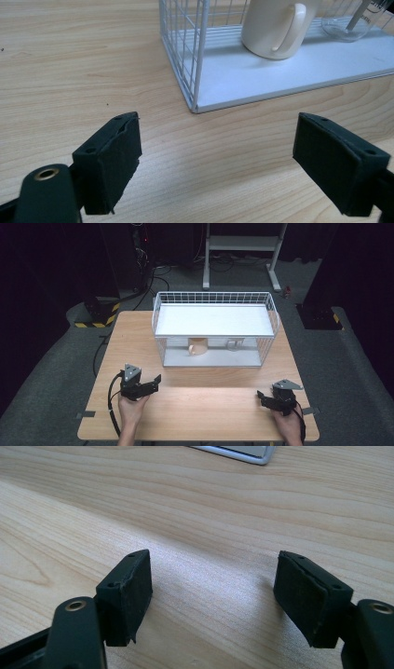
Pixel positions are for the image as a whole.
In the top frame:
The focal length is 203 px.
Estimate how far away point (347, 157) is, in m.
0.065
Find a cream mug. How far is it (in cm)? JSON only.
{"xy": [274, 28], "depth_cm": 23.9}
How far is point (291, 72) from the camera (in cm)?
26.4
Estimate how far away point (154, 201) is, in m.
0.166
